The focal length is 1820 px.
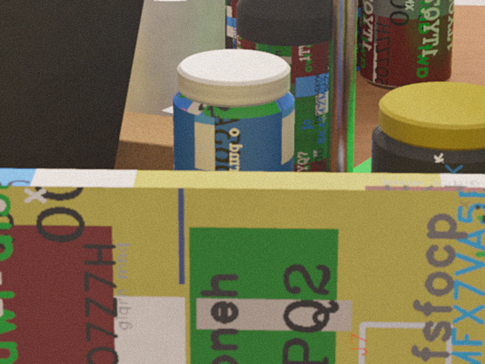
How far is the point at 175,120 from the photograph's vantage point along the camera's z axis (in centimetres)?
101.8

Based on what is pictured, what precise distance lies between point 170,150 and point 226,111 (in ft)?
0.677

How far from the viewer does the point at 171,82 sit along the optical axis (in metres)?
1.321

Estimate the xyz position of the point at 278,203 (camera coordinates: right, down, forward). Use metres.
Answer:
(0.015, 0.009, 0.767)

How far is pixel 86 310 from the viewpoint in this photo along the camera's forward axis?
78.7 centimetres

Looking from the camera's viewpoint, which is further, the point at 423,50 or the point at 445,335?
the point at 423,50

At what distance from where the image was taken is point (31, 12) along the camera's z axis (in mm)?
1051

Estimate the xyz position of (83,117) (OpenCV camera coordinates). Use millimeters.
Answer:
(-99, -40, 1129)

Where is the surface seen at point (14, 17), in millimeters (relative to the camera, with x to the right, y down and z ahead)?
(-132, -95, 1045)

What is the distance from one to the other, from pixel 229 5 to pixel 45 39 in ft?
1.289

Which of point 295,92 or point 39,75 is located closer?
point 39,75

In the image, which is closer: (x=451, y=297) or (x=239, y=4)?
(x=451, y=297)

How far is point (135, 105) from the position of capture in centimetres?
133.8

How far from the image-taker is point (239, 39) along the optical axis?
1.212m

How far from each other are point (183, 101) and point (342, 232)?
0.850 ft

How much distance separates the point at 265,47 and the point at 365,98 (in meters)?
0.246

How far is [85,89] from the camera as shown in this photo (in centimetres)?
111.5

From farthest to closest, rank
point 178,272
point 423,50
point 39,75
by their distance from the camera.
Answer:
point 423,50 > point 39,75 > point 178,272

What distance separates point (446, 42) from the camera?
144.2 cm

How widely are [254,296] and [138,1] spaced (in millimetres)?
362

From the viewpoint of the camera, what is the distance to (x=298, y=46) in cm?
119.3

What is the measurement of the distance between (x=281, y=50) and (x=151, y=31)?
0.150 meters

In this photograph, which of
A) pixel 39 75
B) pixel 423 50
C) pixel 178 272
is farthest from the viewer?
pixel 423 50
